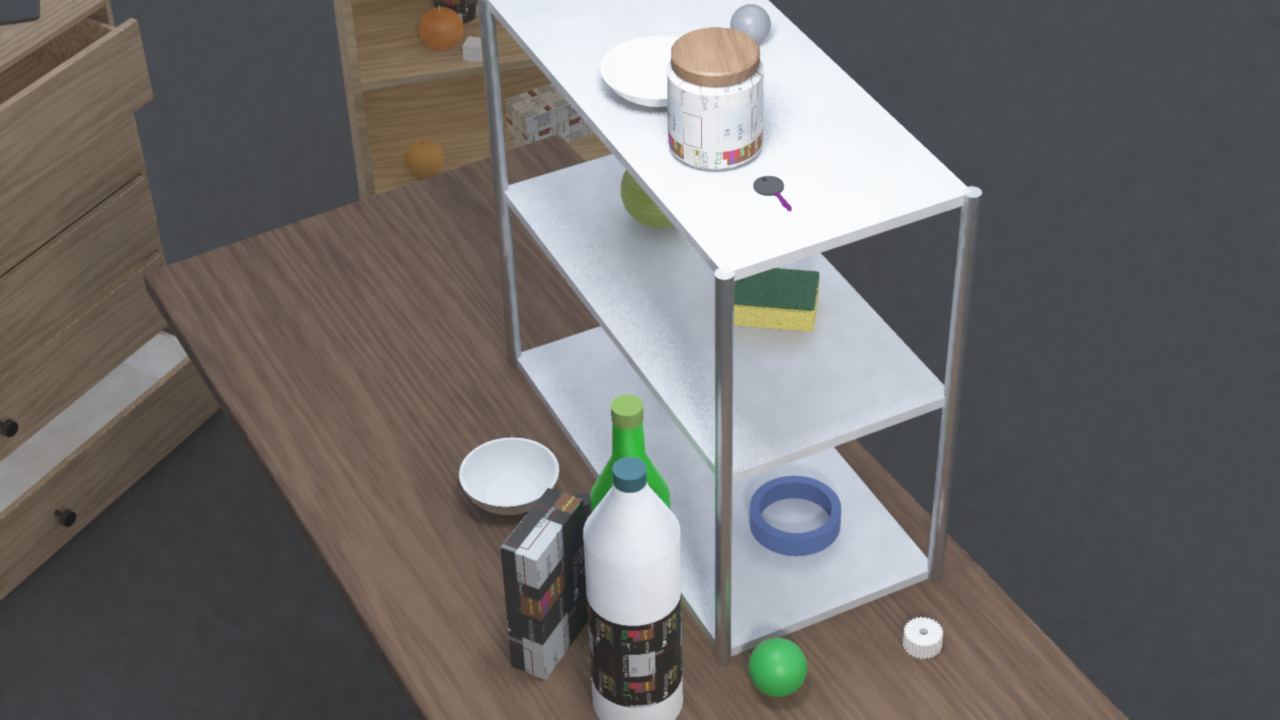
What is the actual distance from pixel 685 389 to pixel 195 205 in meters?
1.98

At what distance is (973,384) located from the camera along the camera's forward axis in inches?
132.15

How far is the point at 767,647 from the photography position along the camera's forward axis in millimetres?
2024

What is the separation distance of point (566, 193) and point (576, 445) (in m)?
0.28

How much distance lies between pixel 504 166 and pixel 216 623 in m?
1.05

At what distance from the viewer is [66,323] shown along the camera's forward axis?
3078 mm

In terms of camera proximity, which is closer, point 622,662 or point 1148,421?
point 622,662

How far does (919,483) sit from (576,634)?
1.19 m

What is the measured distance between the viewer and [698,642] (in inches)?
82.82

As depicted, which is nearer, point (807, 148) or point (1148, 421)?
point (807, 148)

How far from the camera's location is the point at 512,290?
236.2cm

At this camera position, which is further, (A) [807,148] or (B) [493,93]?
(B) [493,93]

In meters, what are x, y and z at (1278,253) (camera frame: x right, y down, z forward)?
(1.096, -0.183, 3.597)

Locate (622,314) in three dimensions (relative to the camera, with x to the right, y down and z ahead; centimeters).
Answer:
(-1.8, -4.6, 210.7)

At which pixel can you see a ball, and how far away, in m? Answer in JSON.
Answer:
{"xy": [751, 21], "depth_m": 2.013}

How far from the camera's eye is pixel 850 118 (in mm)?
1941

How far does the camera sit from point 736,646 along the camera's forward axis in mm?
2083

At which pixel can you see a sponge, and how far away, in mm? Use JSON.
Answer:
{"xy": [777, 299], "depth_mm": 2067}

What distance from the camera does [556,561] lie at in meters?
2.01
